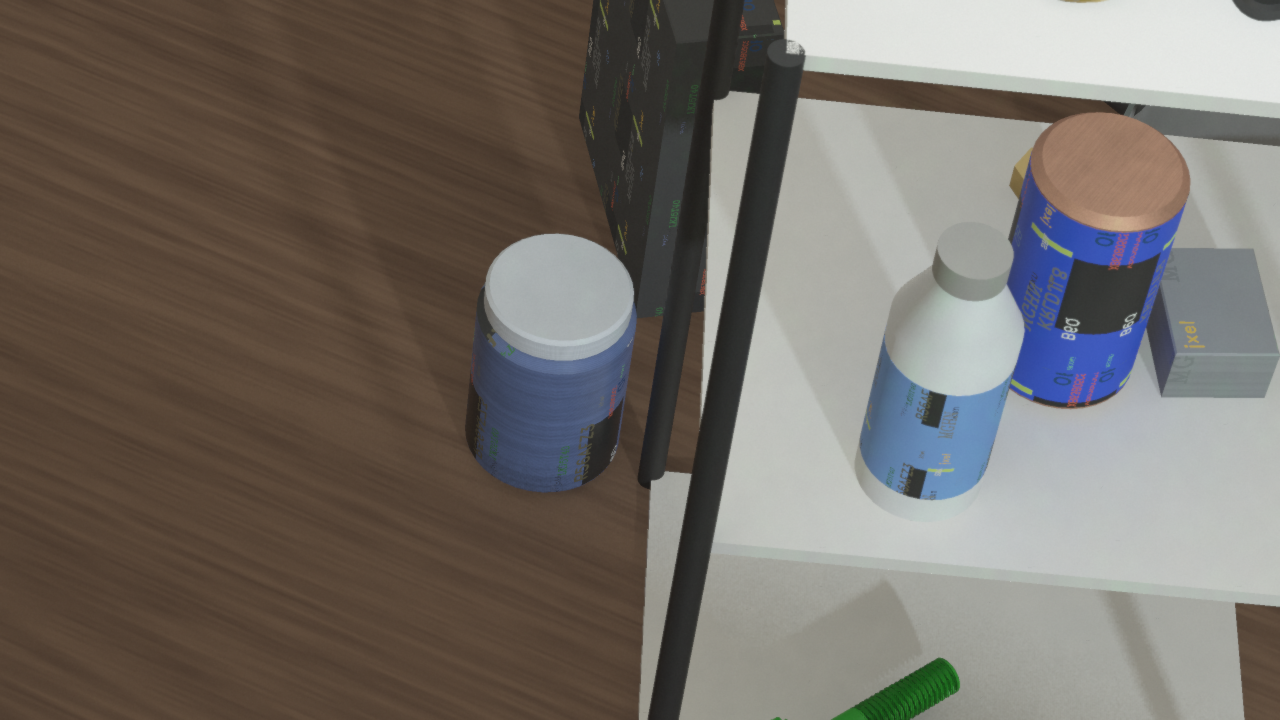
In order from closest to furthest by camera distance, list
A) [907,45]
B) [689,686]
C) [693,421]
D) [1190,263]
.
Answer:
1. [907,45]
2. [1190,263]
3. [689,686]
4. [693,421]

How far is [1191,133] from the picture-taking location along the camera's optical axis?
6.474 ft

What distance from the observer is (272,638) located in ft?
5.702

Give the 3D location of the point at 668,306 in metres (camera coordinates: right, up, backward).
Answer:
(0.014, 0.026, -1.714)

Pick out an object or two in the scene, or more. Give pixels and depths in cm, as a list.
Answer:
- can (1091, 253): 142.1 cm
- bottle (942, 379): 138.5 cm

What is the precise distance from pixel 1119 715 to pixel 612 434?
0.962ft

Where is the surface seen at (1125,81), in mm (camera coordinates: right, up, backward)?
(170, 98, -1229)

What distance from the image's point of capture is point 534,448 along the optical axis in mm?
1778

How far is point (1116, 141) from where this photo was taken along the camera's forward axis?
1.436 metres

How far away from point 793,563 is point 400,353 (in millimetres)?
243

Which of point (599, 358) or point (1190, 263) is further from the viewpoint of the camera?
point (599, 358)

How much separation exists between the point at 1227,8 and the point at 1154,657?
0.588 metres

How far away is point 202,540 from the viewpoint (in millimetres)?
1772

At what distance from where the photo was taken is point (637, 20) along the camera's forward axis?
1.814 meters

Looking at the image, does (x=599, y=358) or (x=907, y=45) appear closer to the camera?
(x=907, y=45)

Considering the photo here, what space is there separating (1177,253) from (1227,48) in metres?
0.290

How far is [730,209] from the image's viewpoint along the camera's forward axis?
1557 mm

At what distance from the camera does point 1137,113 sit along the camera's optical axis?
6.290 feet
